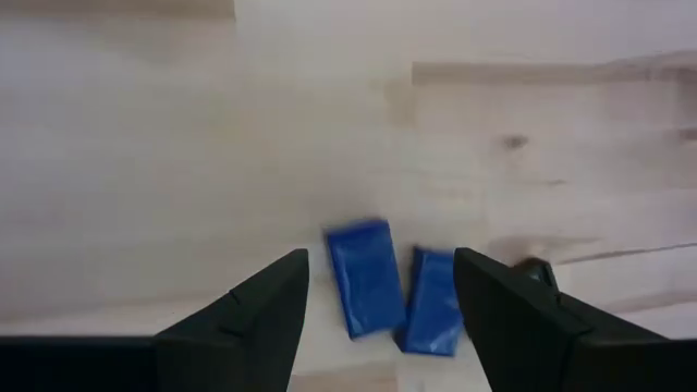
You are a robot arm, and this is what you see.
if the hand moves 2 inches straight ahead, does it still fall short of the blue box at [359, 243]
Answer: Yes
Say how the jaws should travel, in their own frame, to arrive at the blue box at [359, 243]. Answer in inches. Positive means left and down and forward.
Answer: 0.2, 1.2, 2.8
